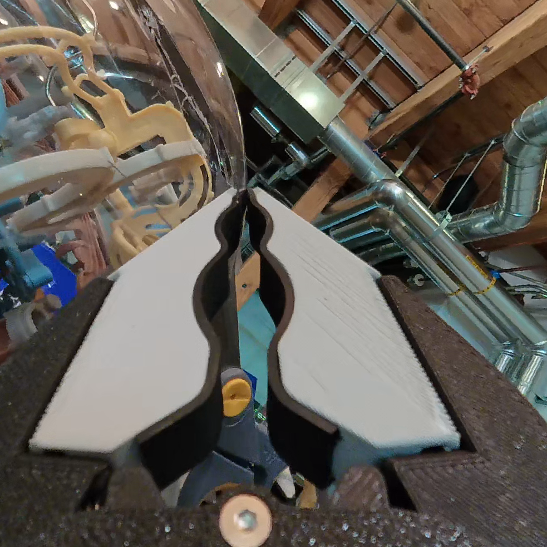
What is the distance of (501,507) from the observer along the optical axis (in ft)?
0.203

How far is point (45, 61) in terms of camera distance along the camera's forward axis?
118 millimetres

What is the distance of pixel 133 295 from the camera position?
0.090 meters

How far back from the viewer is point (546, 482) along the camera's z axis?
65mm

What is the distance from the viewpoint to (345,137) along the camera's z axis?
3.067 meters

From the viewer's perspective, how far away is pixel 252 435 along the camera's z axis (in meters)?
0.228

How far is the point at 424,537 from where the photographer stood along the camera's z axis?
0.055 m

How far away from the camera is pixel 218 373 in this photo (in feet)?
0.254

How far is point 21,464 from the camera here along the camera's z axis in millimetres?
62
